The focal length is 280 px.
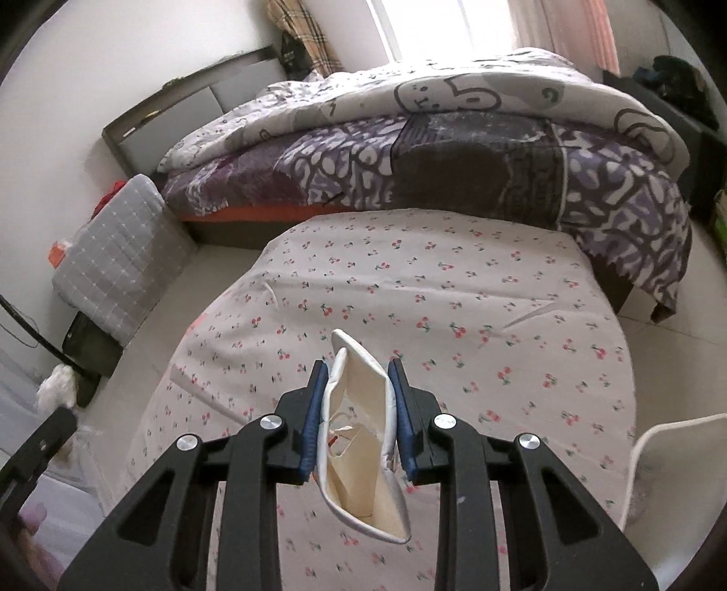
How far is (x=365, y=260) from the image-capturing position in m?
0.37

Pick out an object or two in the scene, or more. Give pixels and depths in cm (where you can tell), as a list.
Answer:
- squashed red-and-white carton (359,437)
- sheet (455,296): 28.6 cm

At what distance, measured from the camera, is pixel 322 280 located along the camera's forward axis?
0.36 meters

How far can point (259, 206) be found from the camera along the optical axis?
68.1 cm

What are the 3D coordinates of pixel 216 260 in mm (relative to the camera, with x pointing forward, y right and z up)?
(1100, -612, 179)

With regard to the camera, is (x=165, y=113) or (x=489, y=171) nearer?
(x=489, y=171)

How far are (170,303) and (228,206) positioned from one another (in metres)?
0.58

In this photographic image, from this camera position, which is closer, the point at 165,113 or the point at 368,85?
the point at 368,85

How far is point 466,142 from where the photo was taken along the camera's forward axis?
0.34 m

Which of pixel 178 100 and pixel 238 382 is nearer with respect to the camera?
pixel 238 382

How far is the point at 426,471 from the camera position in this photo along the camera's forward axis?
0.06 meters

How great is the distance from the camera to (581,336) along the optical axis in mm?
210

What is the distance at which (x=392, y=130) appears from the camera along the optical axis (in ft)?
1.45

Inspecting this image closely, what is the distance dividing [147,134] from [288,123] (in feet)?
3.76

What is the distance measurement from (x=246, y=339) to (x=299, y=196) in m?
0.36

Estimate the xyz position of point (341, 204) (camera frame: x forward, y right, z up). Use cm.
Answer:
(53.5, -3.3, 19.3)

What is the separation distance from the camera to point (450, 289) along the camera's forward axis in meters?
0.29

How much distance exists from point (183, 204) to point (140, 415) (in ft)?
2.73
